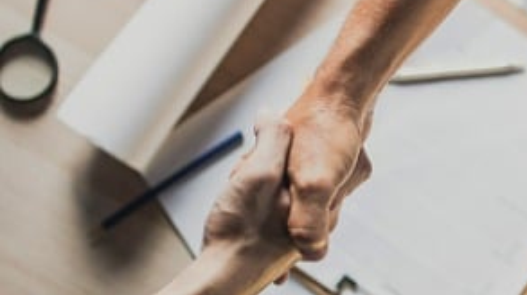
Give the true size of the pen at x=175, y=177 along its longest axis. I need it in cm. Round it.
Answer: 15
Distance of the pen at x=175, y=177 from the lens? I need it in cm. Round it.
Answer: 144
